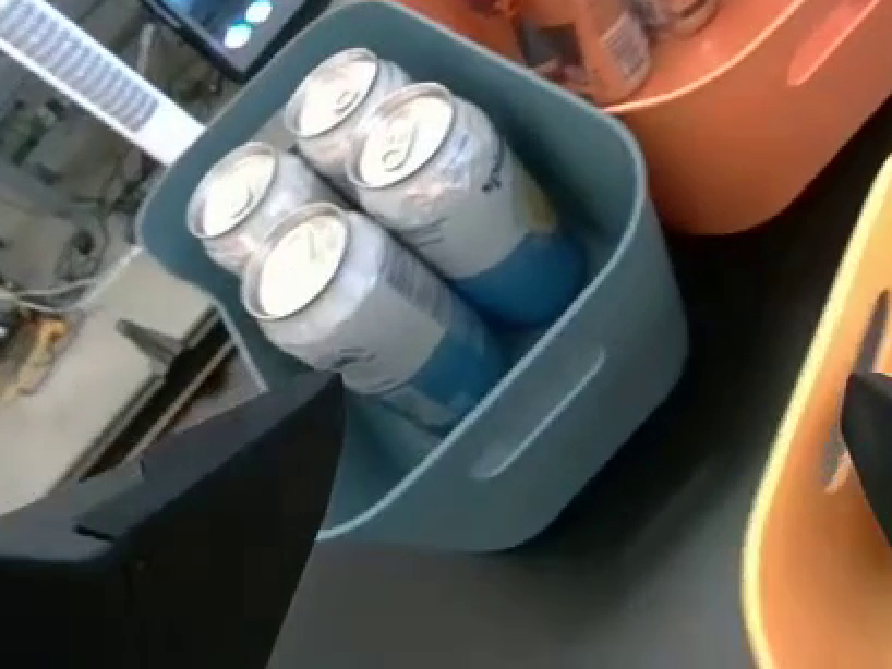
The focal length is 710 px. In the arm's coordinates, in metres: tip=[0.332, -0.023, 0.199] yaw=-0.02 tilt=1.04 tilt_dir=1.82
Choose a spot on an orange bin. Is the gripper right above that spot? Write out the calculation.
Orange bin: pixel (764, 90)
Where the gripper would land: (784, 631)
Gap right in the image: about 0.041 m, ignoring height (the point only appears left of the landing spot because of the viewpoint)
Gap up in the image: about 0.160 m
Image right, in the arm's axes = (cos(yaw), sin(yaw)) = (cos(-0.02), sin(-0.02)) = (1.000, -0.020)
Image up, in the arm's axes = (-sin(yaw), cos(yaw)) = (0.020, 1.000)
Move = gap right * image right + gap up * image up = 0.041 * (1.000, -0.020) + 0.160 * (0.020, 1.000) = (0.044, 0.159) m
Goal = tip + move = (0.332, -0.023) + (0.044, 0.159) = (0.376, 0.136) m
Length of the move = sqrt(0.044^2 + 0.159^2) = 0.165 m
Lined up (within 0.02 m)? 0.165 >= 0.02, so no
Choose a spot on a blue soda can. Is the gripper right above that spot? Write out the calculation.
Blue soda can: pixel (443, 181)
Where the gripper would land: (784, 631)
Gap right in the image: about -0.084 m
Gap up in the image: about 0.151 m
Image right, in the arm's axes = (cos(yaw), sin(yaw)) = (cos(-0.02), sin(-0.02)) = (1.000, -0.020)
Image up, in the arm's axes = (-sin(yaw), cos(yaw)) = (0.020, 1.000)
Move = gap right * image right + gap up * image up = -0.084 * (1.000, -0.020) + 0.151 * (0.020, 1.000) = (-0.081, 0.153) m
Goal = tip + move = (0.332, -0.023) + (-0.081, 0.153) = (0.251, 0.130) m
Length of the move = sqrt((-0.081)^2 + 0.153^2) = 0.173 m
Lined up (within 0.02 m)? 0.173 >= 0.02, so no
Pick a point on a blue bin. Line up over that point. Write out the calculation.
Blue bin: pixel (467, 493)
Where the gripper would land: (784, 631)
Gap right in the image: about -0.087 m
Gap up in the image: about 0.036 m
Image right, in the arm's axes = (cos(yaw), sin(yaw)) = (cos(-0.02), sin(-0.02)) = (1.000, -0.020)
Image up, in the arm's axes = (-sin(yaw), cos(yaw)) = (0.020, 1.000)
Move = gap right * image right + gap up * image up = -0.087 * (1.000, -0.020) + 0.036 * (0.020, 1.000) = (-0.086, 0.038) m
Goal = tip + move = (0.332, -0.023) + (-0.086, 0.038) = (0.246, 0.015) m
Length of the move = sqrt((-0.086)^2 + 0.038^2) = 0.094 m
Lined up before the move (within 0.02 m)? 0.094 >= 0.02, so no
